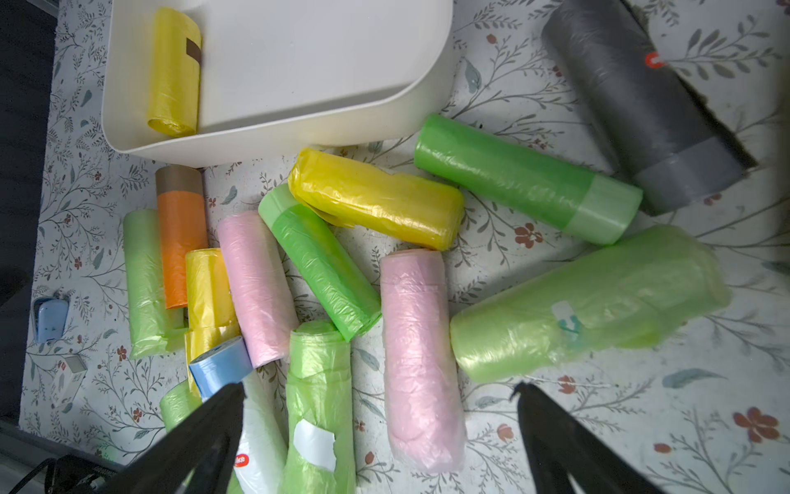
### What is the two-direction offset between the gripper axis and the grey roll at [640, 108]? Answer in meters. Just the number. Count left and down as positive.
[-0.160, -0.081]

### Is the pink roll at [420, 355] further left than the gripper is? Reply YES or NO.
NO

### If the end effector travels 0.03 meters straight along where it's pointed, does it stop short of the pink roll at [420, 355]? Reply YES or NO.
YES

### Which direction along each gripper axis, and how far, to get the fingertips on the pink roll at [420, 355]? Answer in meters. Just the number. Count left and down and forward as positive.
[-0.026, 0.066, 0.079]

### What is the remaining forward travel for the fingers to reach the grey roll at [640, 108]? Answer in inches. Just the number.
5.0

